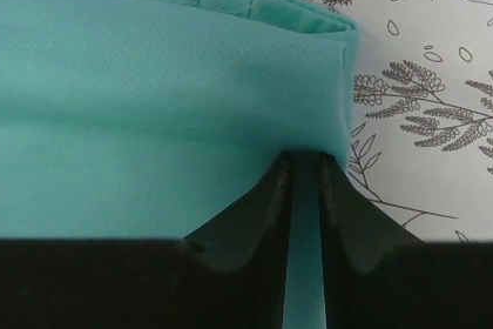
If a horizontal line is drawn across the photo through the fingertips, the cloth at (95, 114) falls above it.
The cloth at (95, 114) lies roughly 6.9 centimetres from the fingertips.
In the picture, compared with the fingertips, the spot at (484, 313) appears lower.
